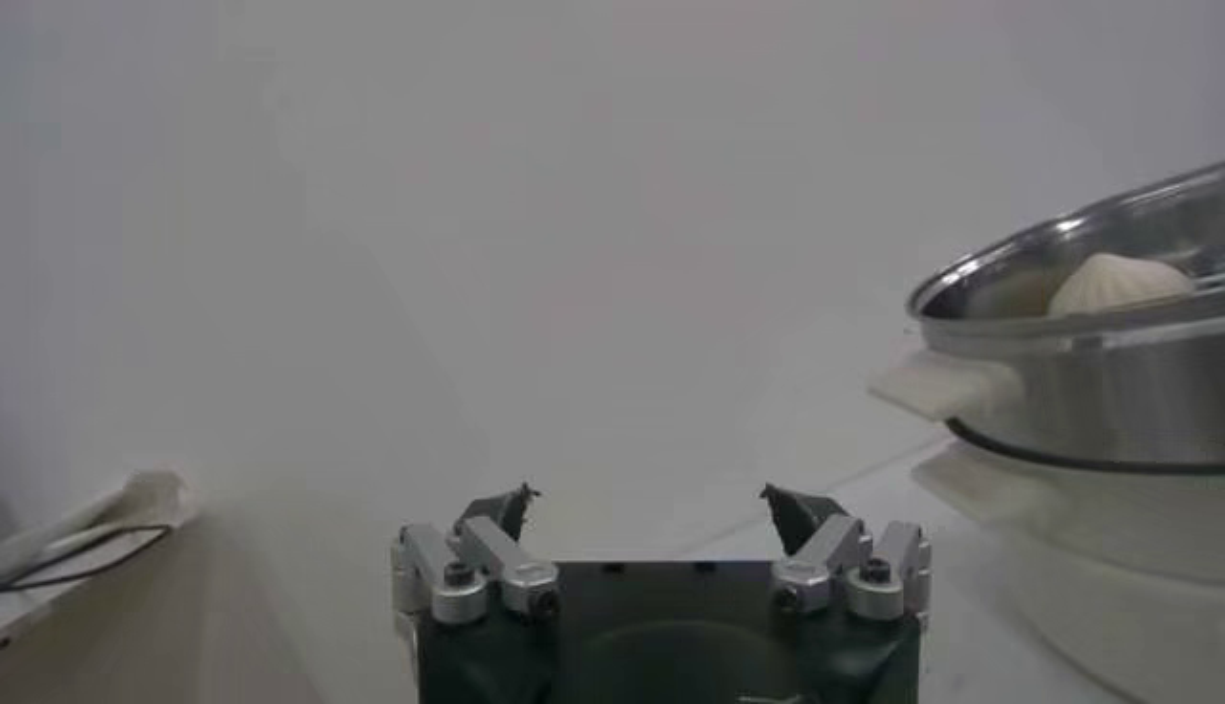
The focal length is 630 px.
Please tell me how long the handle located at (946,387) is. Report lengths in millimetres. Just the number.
79
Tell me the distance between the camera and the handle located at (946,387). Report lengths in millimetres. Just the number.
321
